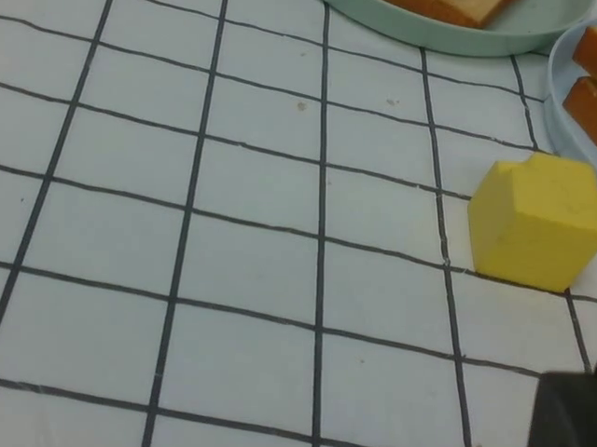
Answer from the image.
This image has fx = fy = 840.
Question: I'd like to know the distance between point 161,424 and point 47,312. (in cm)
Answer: 4.8 cm.

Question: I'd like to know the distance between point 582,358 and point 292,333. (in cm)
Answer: 10.4 cm.

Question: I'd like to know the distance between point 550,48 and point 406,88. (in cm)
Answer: 10.2 cm.

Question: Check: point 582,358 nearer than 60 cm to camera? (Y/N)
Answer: Y.

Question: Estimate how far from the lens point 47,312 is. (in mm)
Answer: 245 mm.

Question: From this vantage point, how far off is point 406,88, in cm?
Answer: 37.4 cm.

